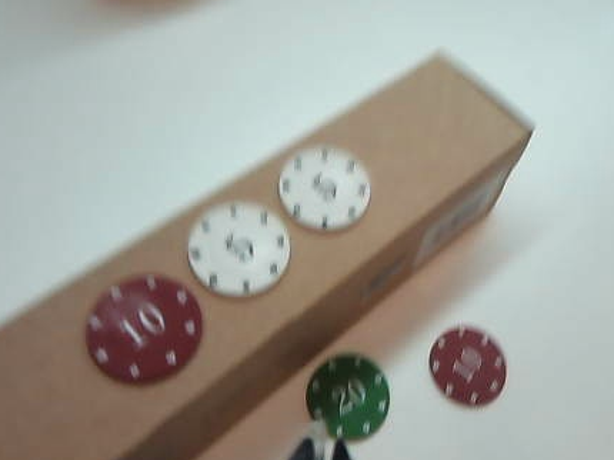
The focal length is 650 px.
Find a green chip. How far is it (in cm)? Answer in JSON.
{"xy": [347, 397], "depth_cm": 29.8}
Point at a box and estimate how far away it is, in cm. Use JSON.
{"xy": [39, 447], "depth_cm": 20.6}
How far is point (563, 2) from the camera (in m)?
0.475
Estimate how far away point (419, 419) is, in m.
0.300
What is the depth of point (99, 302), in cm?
23.0
